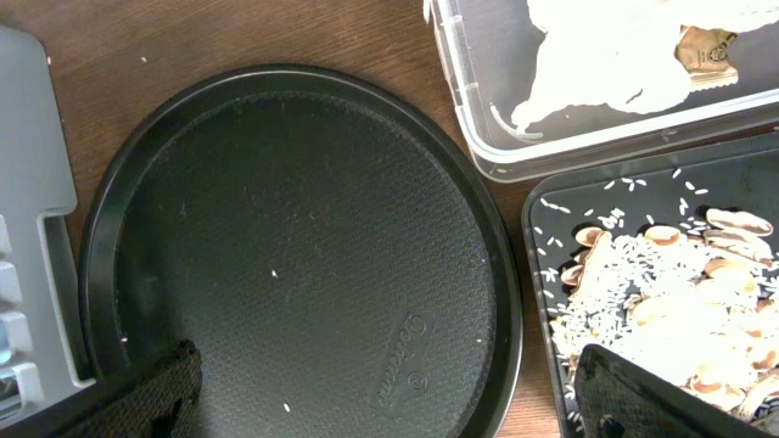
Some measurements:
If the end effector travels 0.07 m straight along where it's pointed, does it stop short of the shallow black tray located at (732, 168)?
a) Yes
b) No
a

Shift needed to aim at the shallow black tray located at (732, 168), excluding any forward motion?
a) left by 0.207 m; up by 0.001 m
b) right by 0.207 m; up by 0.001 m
b

